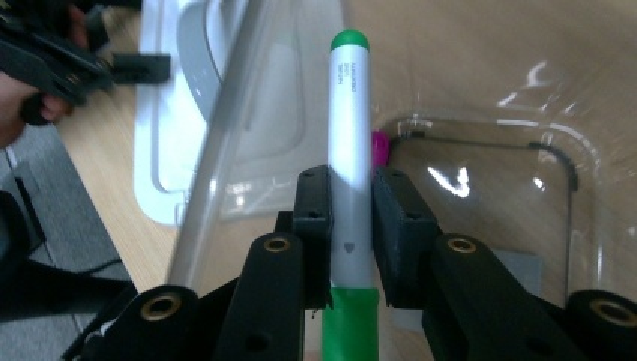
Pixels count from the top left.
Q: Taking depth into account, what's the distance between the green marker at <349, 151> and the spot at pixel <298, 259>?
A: My estimate is 4.6 centimeters.
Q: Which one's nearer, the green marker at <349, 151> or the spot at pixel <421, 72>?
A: Going with the green marker at <349, 151>.
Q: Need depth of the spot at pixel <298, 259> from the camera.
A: I'd estimate 6.8 centimeters.
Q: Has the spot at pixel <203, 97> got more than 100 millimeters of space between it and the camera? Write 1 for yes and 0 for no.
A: 1
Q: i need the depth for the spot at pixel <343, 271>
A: Depth: 9.1 centimeters.
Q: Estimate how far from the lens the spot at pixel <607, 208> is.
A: Estimated at 16.7 centimeters.
